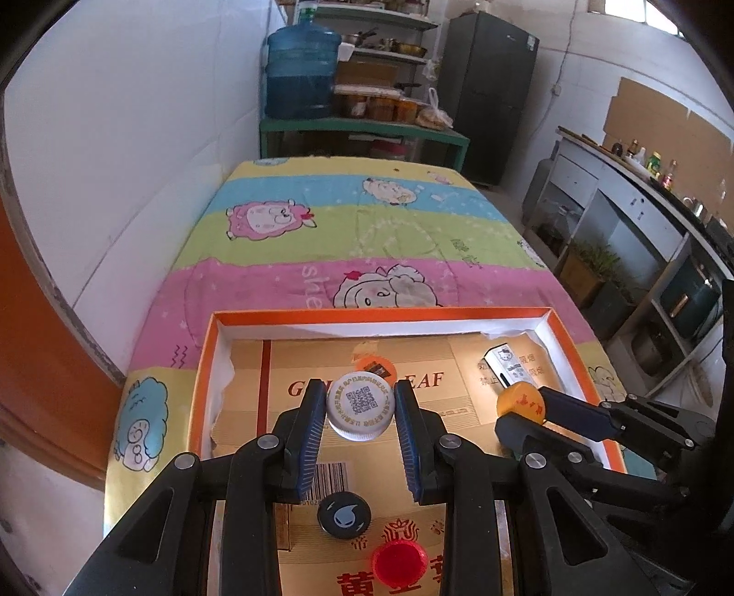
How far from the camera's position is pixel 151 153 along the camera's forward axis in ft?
0.645

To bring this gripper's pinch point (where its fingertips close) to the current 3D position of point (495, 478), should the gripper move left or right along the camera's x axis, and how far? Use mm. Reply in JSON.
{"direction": "right", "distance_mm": 39}

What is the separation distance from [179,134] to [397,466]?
0.423 meters

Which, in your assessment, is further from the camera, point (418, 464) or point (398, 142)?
point (398, 142)

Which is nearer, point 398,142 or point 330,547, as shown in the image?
point 330,547

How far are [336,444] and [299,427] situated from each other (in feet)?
0.293

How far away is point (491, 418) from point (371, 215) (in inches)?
11.50

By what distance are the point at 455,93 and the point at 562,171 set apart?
1.013m

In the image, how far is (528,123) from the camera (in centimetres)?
163.0

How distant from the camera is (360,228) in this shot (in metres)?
0.342

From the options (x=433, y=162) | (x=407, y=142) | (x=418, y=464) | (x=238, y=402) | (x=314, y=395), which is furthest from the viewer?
(x=433, y=162)

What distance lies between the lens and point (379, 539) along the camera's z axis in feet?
0.414

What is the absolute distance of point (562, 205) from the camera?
3.898 ft

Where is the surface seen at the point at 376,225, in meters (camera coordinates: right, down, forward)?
(0.018, -0.114, 0.352)

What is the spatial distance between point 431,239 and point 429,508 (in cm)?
30.3

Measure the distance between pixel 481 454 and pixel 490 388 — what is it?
5.92 inches

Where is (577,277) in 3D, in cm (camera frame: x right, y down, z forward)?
(105.0, -18.0, 108.2)

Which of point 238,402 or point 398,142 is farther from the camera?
point 398,142

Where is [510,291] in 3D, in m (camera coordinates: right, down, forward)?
(0.173, -0.026, 0.297)

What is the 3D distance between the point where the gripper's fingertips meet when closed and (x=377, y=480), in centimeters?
7.0

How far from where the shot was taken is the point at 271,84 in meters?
0.729

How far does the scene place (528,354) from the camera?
23.3 centimetres

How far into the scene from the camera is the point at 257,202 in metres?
0.371

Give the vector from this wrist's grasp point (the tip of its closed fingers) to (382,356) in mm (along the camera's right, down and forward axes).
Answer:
(16, -2, 85)

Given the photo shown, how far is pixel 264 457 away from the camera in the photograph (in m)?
0.071

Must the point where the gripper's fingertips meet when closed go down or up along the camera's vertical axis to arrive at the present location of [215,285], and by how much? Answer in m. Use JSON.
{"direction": "up", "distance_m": 0.063}

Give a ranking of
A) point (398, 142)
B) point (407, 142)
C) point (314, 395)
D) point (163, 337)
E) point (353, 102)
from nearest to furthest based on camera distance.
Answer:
point (314, 395), point (163, 337), point (353, 102), point (398, 142), point (407, 142)
